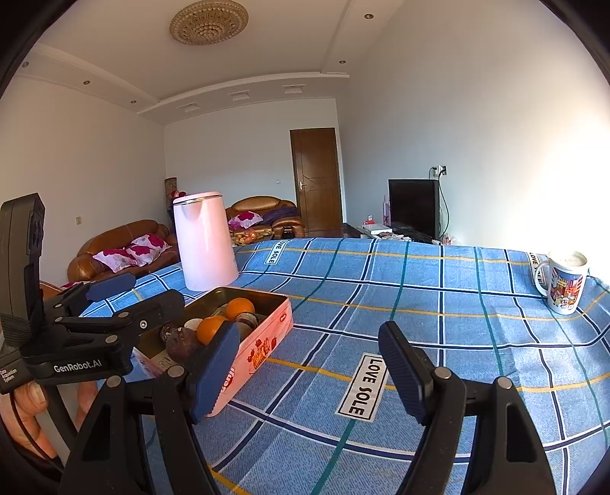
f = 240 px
Depth to the spot at x=471, y=219, please.
A) 188.6 cm B) 85.3 cm C) 280.6 cm D) 126.8 cm
D)
Depth to the spot at x=262, y=171, please.
A) 262.2 cm B) 412.6 cm
B)
Depth to the spot at x=395, y=104, please.
A) 29.0 cm B) 53.9 cm C) 100.3 cm D) 186.6 cm
D)
Depth to the spot at x=226, y=341, please.
A) 17.9 cm B) 9.7 cm C) 5.2 cm D) 2.8 cm
B)
Depth to the spot at x=293, y=377, please.
A) 11.0 cm B) 5.1 cm C) 23.7 cm D) 51.1 cm
C)
Depth to the spot at x=251, y=342, please.
A) 98.4 cm B) 24.6 cm C) 49.2 cm
B)
